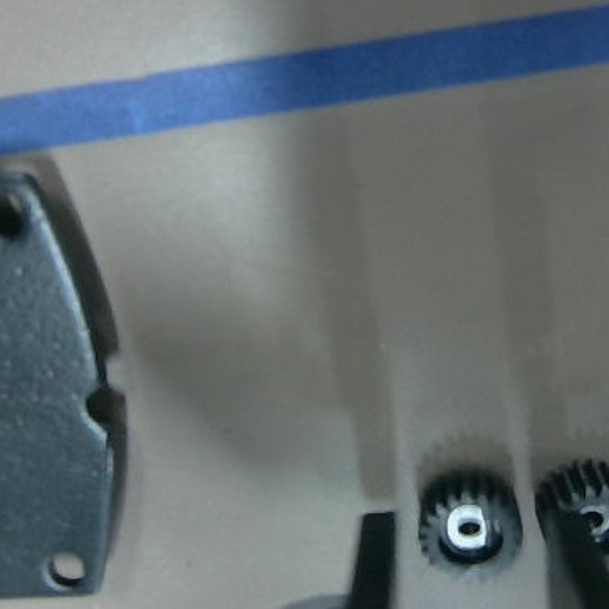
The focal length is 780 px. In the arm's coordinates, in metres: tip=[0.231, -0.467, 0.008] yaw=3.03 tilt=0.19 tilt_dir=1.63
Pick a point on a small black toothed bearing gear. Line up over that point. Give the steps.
Small black toothed bearing gear: pixel (468, 519)
Spot straight below the gripper: (468, 536)
Offset right in the image ≈ 0.000 m
Offset up in the image ≈ 0.004 m
Image right, in the arm's axes = (cos(yaw), sin(yaw)) = (cos(3.03), sin(3.03)) = (-0.994, 0.111)
Image up, in the arm's axes = (-sin(yaw), cos(yaw)) = (-0.111, -0.994)
Move = offset right × image right + offset up × image up = 0.000 × (-0.994, 0.111) + 0.004 × (-0.111, -0.994) = (0.000, -0.004) m
Goal = tip + move = (0.231, -0.467) + (0.000, -0.004) = (0.231, -0.471) m
Distance to move = √(0.000² + (-0.004)²) = 0.004 m
Already lined up (within 0.02 m)? 0.004 < 0.02, so yes
